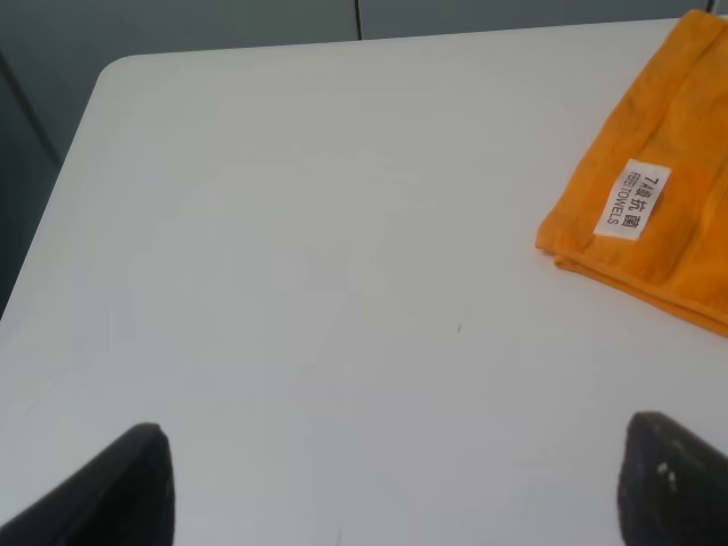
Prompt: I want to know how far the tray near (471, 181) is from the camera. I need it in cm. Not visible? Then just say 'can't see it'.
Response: can't see it

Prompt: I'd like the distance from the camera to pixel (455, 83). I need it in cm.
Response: about 62.4 cm

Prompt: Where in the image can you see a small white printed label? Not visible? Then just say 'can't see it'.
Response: (634, 201)

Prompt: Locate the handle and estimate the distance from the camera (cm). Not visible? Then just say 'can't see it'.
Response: can't see it

